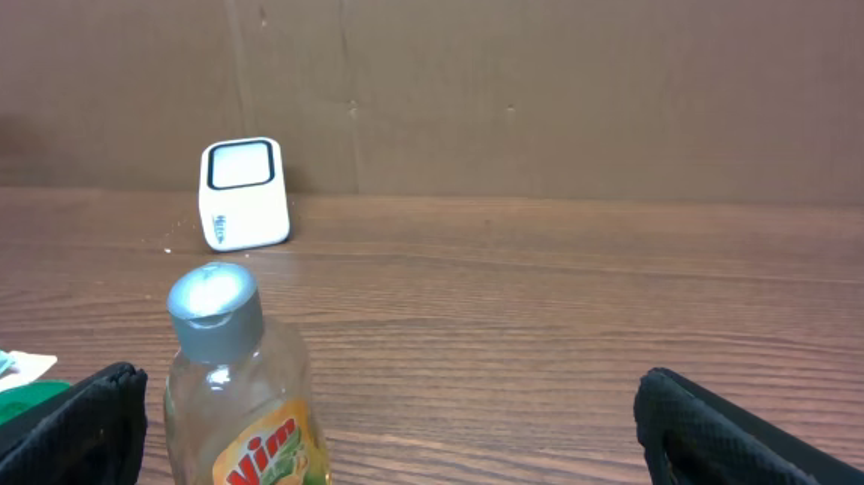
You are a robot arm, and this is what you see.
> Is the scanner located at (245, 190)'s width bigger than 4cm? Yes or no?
yes
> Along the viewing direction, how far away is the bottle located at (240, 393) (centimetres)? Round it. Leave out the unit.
18
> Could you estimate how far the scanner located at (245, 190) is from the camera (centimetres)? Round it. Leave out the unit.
52
